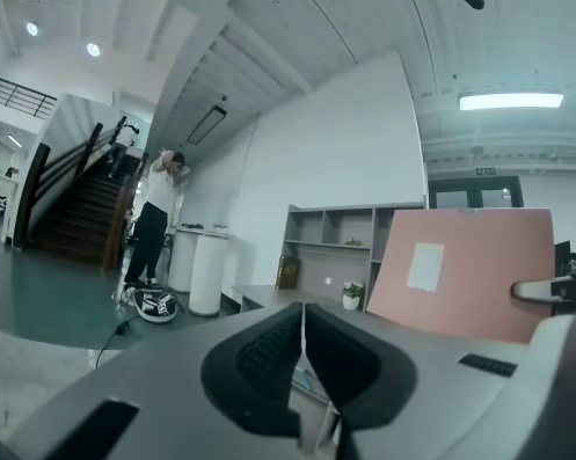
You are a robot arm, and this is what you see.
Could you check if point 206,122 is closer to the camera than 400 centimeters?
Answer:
Yes.
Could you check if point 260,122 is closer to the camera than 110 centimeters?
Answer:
No.
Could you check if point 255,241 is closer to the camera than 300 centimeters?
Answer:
Yes.
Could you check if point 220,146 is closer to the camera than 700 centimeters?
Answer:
Yes.
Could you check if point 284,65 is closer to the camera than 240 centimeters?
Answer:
Yes.
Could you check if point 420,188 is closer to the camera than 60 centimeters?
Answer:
No.
